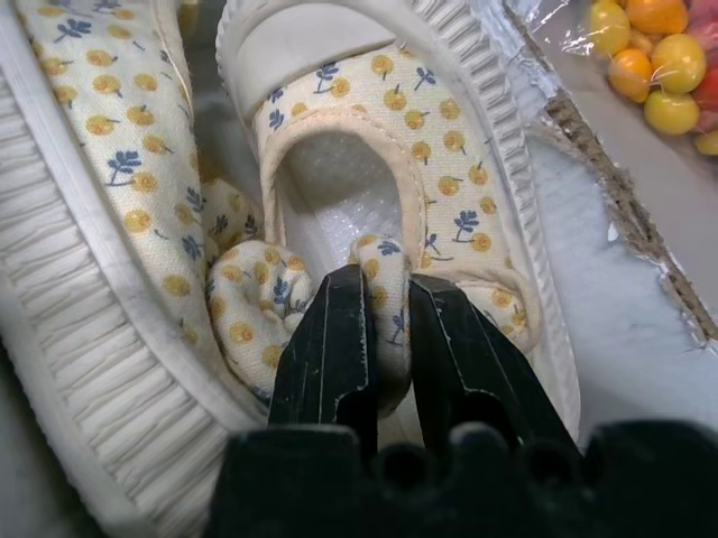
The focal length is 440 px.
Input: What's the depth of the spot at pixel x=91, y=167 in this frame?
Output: 89 mm
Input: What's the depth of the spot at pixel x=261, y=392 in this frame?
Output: 89 mm
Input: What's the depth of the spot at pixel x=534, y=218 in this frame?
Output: 118 mm
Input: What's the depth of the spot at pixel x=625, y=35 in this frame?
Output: 273 mm
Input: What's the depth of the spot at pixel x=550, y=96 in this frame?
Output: 117 mm
